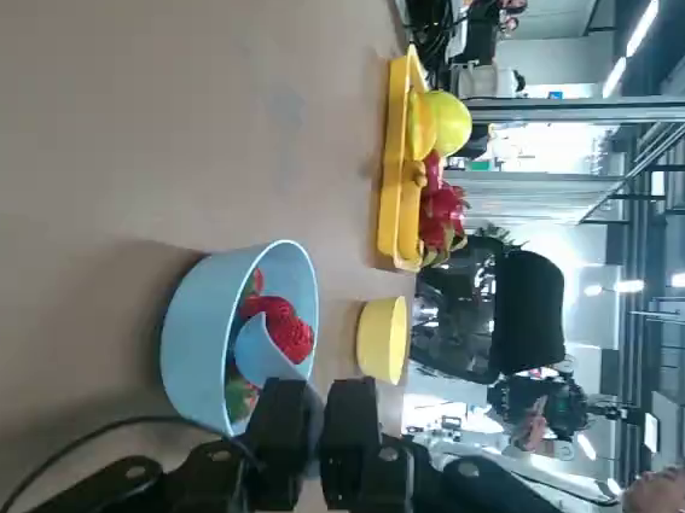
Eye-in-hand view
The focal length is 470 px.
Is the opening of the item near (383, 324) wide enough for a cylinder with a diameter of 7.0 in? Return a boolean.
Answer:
false
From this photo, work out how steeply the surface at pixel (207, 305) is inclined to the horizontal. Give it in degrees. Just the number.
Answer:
79
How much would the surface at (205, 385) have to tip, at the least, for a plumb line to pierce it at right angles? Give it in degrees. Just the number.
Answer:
78
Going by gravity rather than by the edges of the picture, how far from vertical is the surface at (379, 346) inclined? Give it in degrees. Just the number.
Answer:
15
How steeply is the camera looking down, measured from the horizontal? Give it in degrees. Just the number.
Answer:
18
